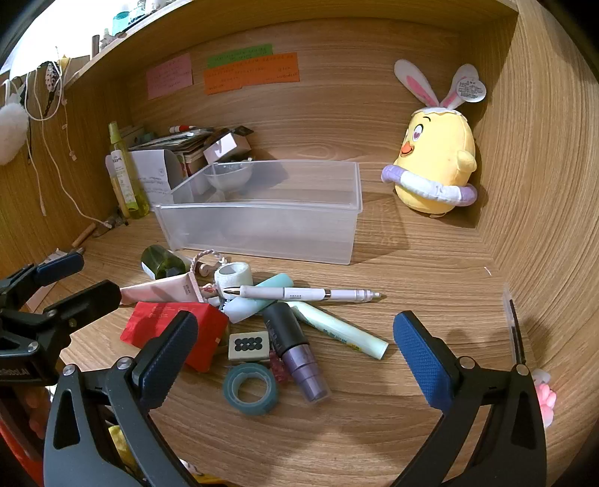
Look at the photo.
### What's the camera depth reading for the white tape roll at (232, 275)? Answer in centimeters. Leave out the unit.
21.7

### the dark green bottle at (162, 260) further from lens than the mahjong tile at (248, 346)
yep

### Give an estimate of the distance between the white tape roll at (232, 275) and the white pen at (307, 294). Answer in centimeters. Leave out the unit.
7.4

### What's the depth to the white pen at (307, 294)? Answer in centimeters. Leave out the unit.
20.6

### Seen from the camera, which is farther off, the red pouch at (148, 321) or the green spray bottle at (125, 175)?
green spray bottle

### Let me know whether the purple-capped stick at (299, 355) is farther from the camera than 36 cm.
nope

